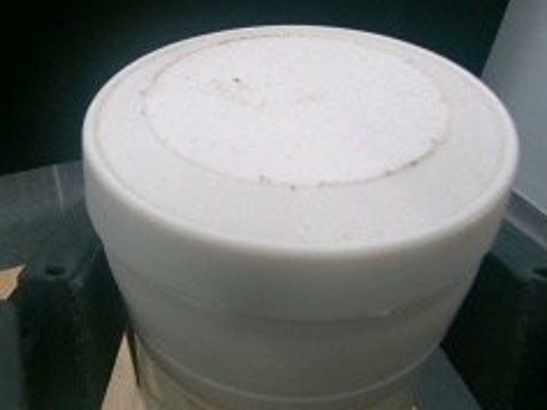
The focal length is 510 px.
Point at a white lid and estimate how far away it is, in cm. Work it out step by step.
Pixel: (288, 135)
Edges: (86, 137), (515, 137)
Size in pixels = 515 − 86 = 429 px
Real size ≈ 5.6 cm
Depth = focal length × real size ÷ size in pixels = 510 × 5.6 ÷ 429 = 6.7 cm
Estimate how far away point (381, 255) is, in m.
0.05
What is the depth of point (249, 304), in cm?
5.5
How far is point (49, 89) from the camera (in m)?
1.46
